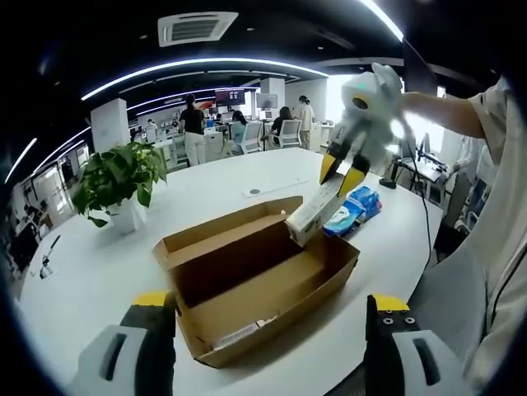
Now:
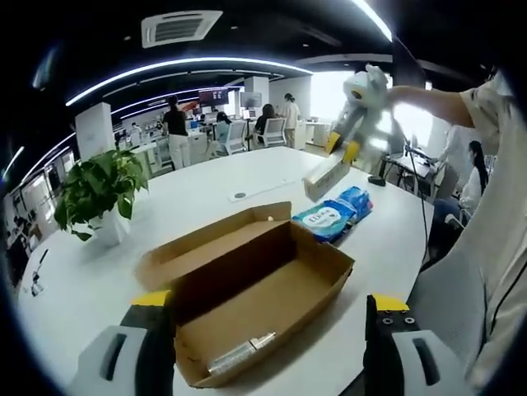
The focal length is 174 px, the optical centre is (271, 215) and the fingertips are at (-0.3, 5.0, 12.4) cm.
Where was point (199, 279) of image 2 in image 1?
[212, 262]
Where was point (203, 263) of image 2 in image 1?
[217, 247]
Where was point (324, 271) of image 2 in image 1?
[331, 260]
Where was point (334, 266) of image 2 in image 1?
[340, 256]
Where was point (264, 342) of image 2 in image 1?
[270, 323]
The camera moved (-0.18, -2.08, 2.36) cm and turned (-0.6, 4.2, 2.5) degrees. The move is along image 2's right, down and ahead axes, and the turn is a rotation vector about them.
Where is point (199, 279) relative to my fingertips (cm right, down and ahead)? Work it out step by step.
Same point in image 1: (212, 262)
Lens distortion: too large to triangulate
Estimated depth: about 25.1 cm
Right of the camera: about -11.7 cm
Down from the camera: about 10.3 cm
Offset = (right, down, depth) - fingertips = (-11.7, 10.3, 25.1) - (-0.3, 5.0, 12.4) = (-11.4, 5.3, 12.7) cm
Between the fingers? no
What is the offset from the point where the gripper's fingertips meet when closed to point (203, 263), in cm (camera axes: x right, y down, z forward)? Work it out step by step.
Same point in image 1: (217, 247)
Lens distortion: too large to triangulate
Estimated depth: about 25.4 cm
Right of the camera: about -10.8 cm
Down from the camera: about 7.6 cm
Offset = (right, down, depth) - fingertips = (-10.8, 7.6, 25.4) - (-0.3, 5.0, 12.4) = (-10.5, 2.6, 13.0) cm
Between the fingers? no
